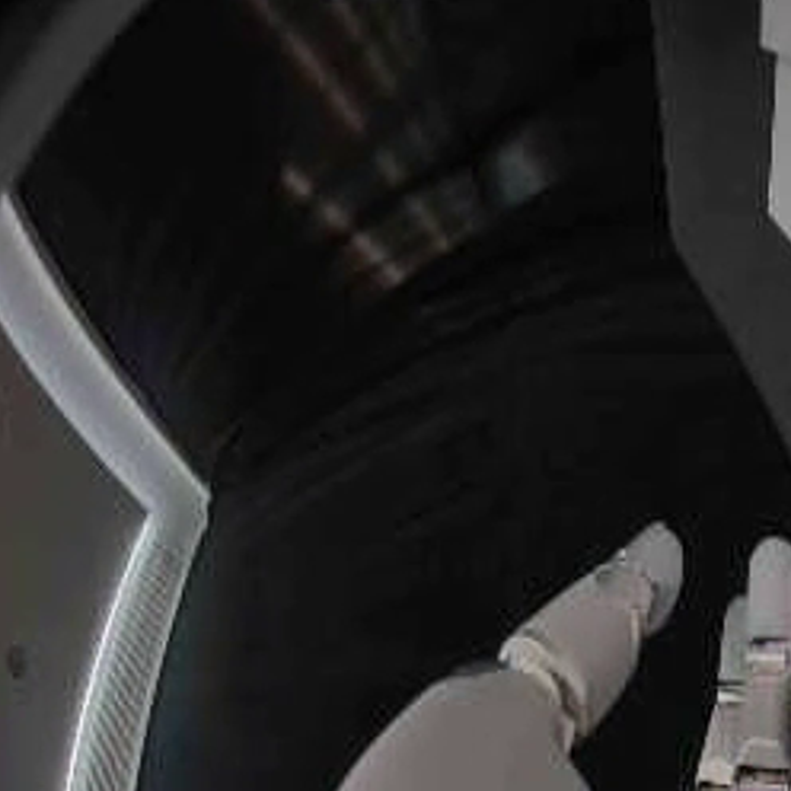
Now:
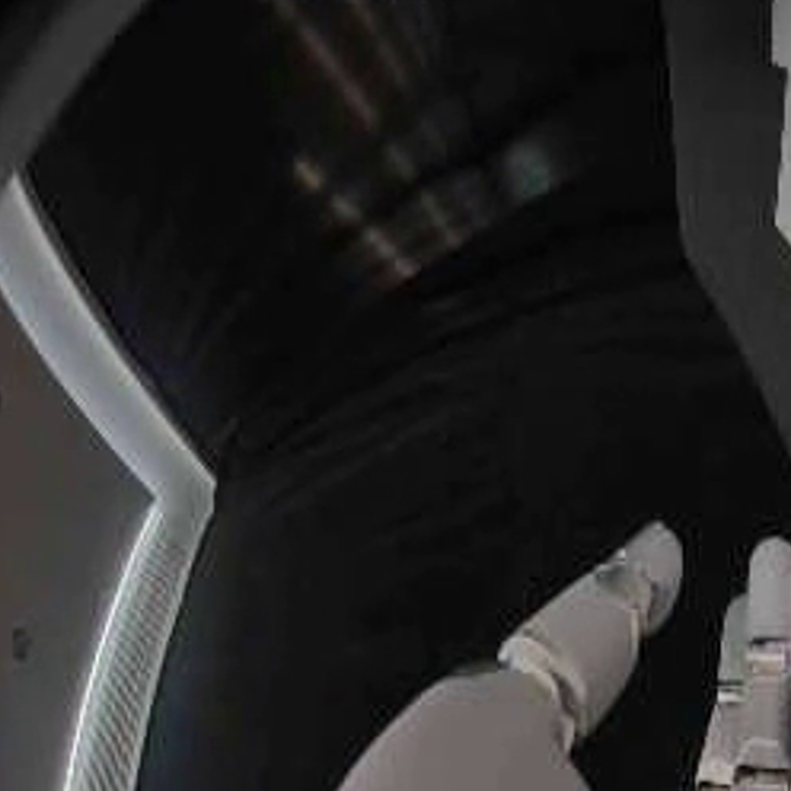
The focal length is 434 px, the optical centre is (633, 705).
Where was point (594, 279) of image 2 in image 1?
[587, 278]
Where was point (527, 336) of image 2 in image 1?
[521, 338]
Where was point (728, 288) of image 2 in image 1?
[722, 281]
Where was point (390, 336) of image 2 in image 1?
[384, 342]
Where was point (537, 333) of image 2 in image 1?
[531, 334]
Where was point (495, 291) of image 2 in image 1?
[488, 294]
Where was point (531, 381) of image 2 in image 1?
[525, 382]
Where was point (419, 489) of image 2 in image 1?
[414, 494]
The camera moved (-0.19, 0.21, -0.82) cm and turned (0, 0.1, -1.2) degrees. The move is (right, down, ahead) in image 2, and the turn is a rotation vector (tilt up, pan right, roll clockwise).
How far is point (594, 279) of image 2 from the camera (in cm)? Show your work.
In image 1: (587, 278)
Lens distortion: too large to triangulate
Estimated depth ≈ 123.3 cm
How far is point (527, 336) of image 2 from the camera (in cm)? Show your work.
In image 1: (521, 338)
Lens distortion: too large to triangulate
Estimated depth ≈ 119.7 cm
